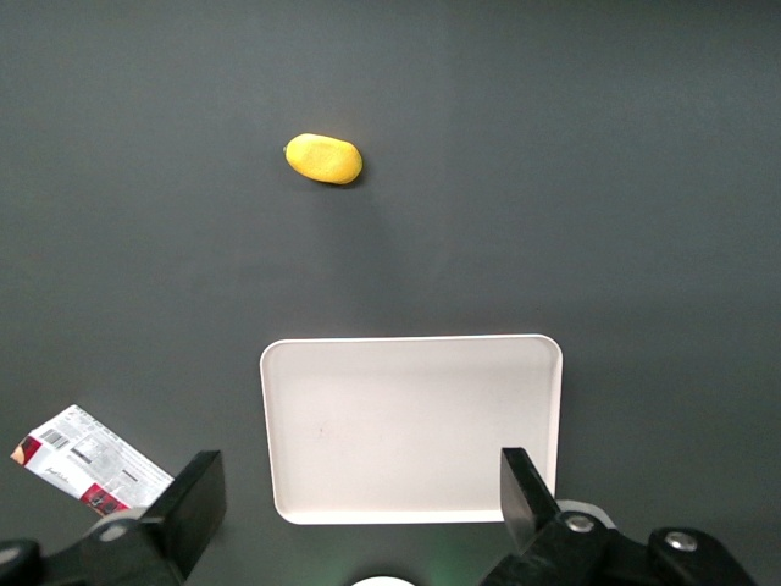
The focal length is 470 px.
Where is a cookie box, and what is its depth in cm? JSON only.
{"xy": [92, 457], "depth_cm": 58.3}
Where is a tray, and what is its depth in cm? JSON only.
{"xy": [408, 426], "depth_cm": 61.9}
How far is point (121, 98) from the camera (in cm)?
53.8
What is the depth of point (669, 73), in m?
0.522
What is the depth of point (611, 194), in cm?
55.2
